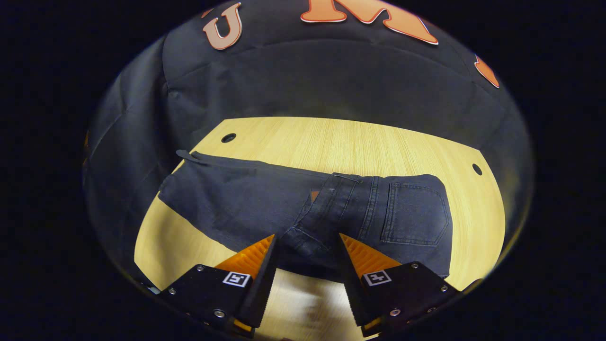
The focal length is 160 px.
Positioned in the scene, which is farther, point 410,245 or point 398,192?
point 398,192

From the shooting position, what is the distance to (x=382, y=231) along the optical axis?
0.180m

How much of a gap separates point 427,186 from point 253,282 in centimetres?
29.8

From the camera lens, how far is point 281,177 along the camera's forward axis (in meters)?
0.302

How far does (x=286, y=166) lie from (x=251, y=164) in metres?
0.082

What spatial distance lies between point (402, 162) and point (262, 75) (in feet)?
1.708

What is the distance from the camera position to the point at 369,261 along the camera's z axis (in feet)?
0.297

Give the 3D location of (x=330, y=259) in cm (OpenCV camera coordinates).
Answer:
(3.5, 12.5, 16.8)

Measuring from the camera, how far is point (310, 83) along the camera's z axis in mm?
383

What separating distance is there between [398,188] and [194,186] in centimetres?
43.1

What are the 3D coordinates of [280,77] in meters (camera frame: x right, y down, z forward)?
(-0.075, -0.351, 0.390)

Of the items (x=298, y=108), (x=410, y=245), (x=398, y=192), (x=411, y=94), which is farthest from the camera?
(x=298, y=108)

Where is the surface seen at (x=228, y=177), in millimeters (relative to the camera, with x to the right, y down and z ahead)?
(-165, 8, 306)

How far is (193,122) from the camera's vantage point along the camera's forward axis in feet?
2.157

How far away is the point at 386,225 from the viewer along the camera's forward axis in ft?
0.601

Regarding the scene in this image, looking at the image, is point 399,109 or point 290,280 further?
point 399,109

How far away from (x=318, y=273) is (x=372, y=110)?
0.482m

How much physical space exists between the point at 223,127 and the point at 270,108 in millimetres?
230

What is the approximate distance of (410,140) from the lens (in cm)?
37.4

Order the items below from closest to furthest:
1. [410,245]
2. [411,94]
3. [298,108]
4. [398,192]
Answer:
[410,245]
[398,192]
[411,94]
[298,108]

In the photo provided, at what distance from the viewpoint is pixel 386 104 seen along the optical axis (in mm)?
361

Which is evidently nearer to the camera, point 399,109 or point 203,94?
point 399,109

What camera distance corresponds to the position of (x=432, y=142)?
0.357m
